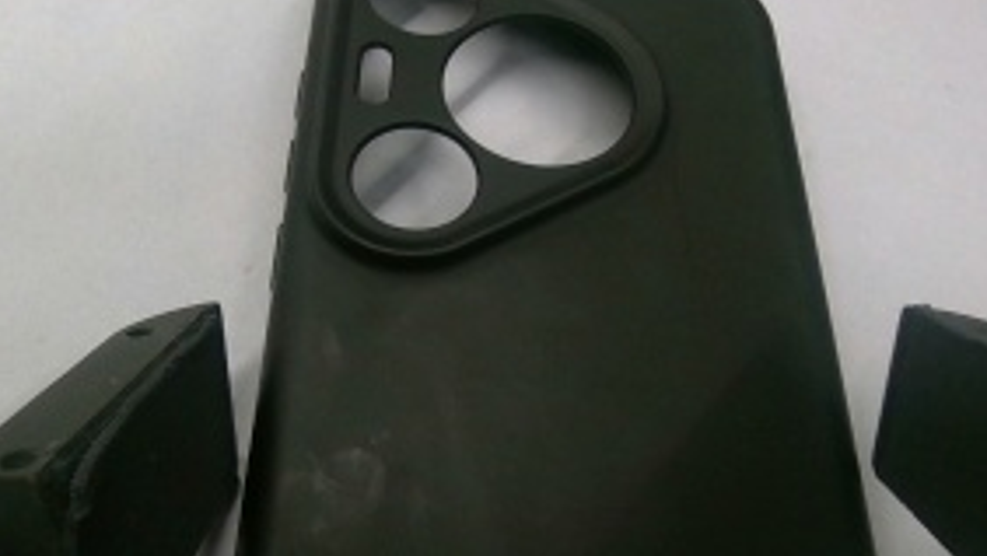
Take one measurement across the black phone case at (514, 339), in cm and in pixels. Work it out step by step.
Real span ~ 7.5 cm
Endpoints: (270, 338), (830, 342)
Span in pixels = sqrt((830 - 270)**2 + (342 - 338)**2) = 560 px
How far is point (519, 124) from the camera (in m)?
0.127
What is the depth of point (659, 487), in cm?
9.2
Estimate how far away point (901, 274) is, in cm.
12.2
